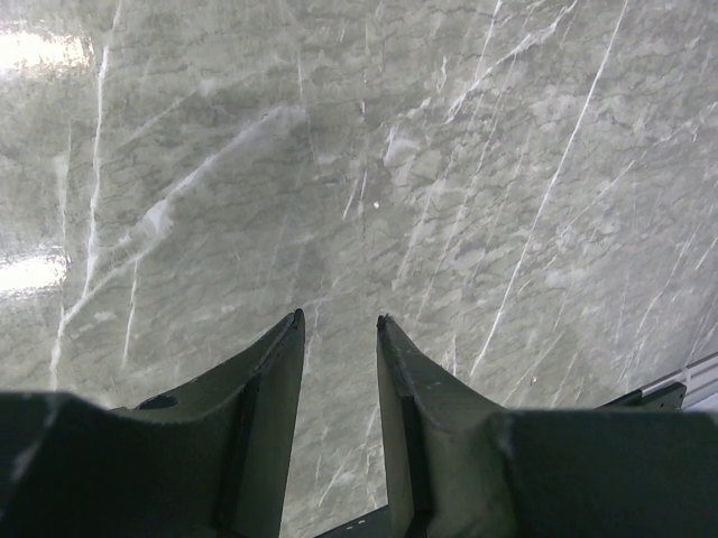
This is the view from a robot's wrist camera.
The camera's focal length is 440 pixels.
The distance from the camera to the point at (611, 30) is 30.5 cm.
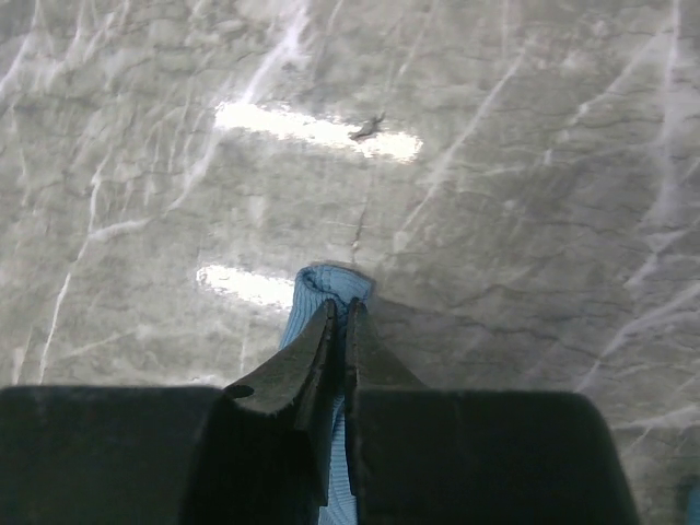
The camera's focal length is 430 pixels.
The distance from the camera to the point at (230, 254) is 16.3 cm.
